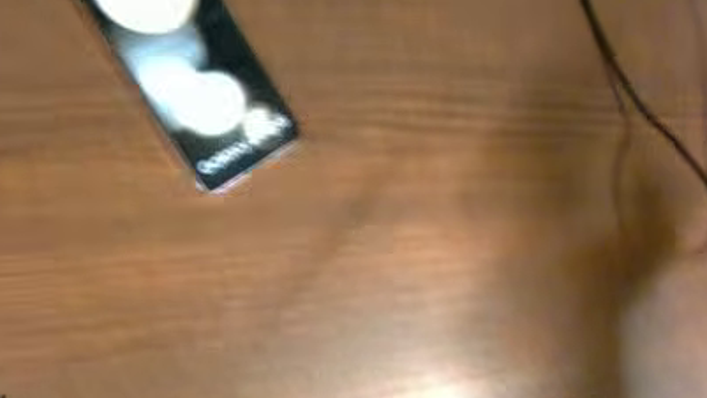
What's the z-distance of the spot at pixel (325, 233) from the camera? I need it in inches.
13.7 in
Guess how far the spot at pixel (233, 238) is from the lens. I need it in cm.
32.1 cm
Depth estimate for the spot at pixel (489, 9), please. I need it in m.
0.427 m
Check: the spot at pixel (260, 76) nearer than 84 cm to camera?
Yes
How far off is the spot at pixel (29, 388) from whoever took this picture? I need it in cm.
26.3 cm
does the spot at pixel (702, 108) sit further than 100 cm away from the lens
No
